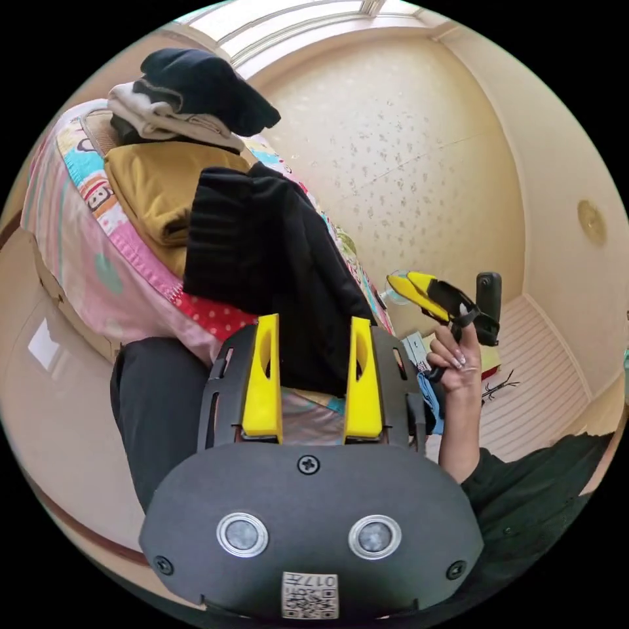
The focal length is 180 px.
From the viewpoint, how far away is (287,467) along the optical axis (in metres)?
0.045

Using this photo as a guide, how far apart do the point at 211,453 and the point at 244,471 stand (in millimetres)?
14

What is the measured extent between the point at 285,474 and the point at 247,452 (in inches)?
0.55

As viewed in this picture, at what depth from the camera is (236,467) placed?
44 mm

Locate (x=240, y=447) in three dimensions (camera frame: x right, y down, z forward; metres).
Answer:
(-0.025, 0.041, 0.049)

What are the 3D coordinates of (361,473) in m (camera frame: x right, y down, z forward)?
(0.013, 0.046, 0.044)

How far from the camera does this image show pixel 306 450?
50mm

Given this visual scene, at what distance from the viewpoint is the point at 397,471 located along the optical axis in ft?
0.143

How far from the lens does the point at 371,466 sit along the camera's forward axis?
0.149ft

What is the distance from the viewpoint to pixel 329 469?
0.148ft

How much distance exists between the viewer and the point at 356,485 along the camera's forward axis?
0.134ft

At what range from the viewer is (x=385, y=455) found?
48 mm

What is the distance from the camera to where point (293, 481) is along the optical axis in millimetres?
42

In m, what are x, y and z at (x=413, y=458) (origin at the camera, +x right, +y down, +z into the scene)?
(0.032, 0.046, 0.046)
